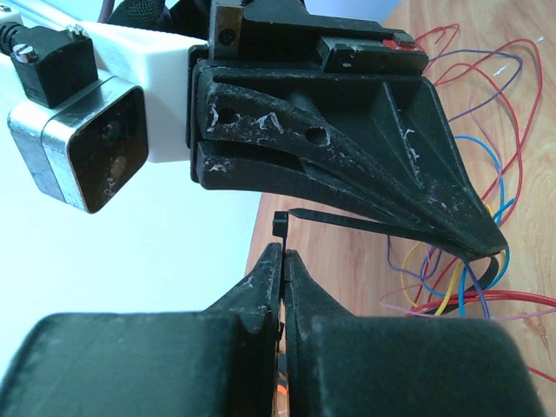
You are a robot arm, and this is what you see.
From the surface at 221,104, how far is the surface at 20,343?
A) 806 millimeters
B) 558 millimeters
B)
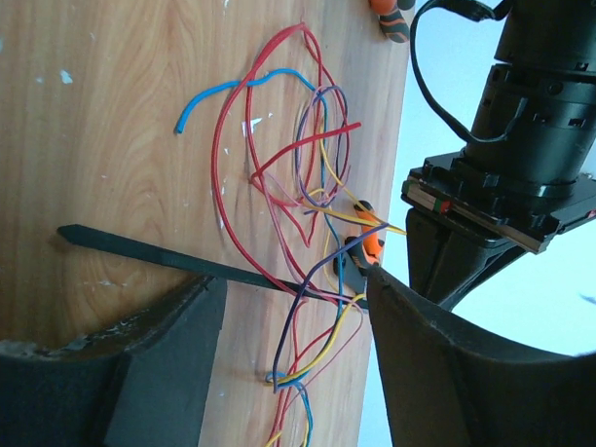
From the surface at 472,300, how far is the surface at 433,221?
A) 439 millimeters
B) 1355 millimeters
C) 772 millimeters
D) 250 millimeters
A)
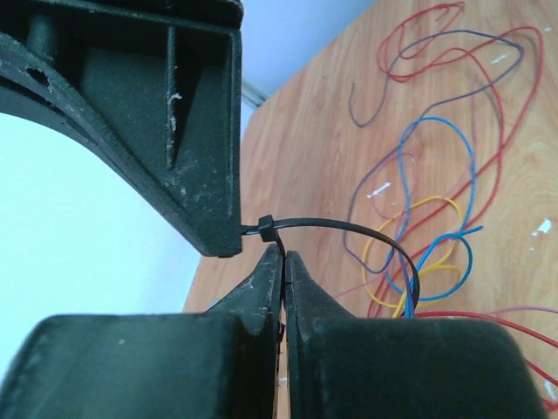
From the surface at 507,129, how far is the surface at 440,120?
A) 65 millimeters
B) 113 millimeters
A)
